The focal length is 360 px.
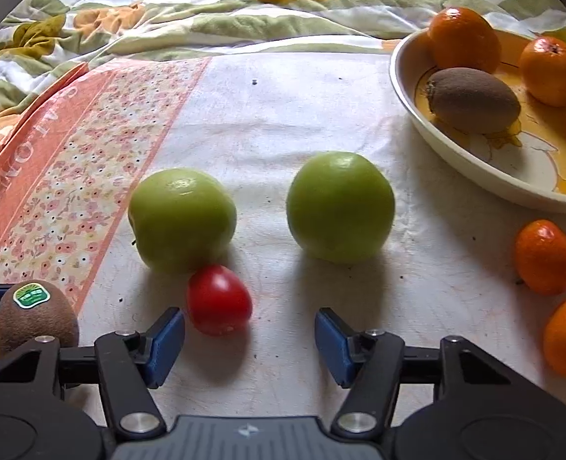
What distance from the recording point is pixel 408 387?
141mm

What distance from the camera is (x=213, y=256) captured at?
0.180m

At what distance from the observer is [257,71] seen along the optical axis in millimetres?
304

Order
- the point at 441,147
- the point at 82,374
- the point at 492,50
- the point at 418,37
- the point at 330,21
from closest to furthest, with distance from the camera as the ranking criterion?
the point at 82,374
the point at 441,147
the point at 492,50
the point at 418,37
the point at 330,21

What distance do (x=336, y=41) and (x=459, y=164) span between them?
530 millimetres

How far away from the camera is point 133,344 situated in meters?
0.095

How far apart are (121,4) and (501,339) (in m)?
1.263

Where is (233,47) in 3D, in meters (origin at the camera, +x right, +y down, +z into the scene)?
(-0.099, -0.388, 0.715)

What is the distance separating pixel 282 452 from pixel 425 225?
0.556 ft

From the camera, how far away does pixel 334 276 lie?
18.6 centimetres

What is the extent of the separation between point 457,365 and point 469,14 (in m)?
0.259

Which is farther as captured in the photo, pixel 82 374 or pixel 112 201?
pixel 112 201

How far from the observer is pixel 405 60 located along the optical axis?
0.241 meters

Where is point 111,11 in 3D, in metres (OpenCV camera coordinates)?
(-0.496, -0.658, 0.877)

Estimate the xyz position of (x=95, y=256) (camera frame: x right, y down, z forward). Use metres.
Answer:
(-0.118, 0.017, 0.212)

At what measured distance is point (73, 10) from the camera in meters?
0.923

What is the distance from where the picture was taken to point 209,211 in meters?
0.172

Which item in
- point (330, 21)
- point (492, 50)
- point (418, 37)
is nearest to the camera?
point (492, 50)

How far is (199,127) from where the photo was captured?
26.8 cm

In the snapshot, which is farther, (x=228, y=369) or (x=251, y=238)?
(x=251, y=238)

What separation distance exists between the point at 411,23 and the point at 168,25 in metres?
0.562

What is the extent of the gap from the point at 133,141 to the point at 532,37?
0.784 m

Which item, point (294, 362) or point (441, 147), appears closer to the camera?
point (294, 362)
